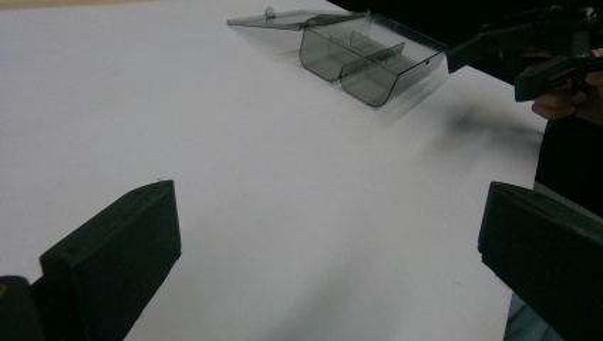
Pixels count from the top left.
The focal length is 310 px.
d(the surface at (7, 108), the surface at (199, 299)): 20 centimetres
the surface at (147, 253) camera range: 7 centimetres
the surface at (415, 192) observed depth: 26 centimetres
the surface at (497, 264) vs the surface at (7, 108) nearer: the surface at (497, 264)
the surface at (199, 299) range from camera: 16 centimetres
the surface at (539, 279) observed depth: 7 centimetres
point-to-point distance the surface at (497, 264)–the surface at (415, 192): 18 centimetres
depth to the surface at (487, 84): 48 centimetres
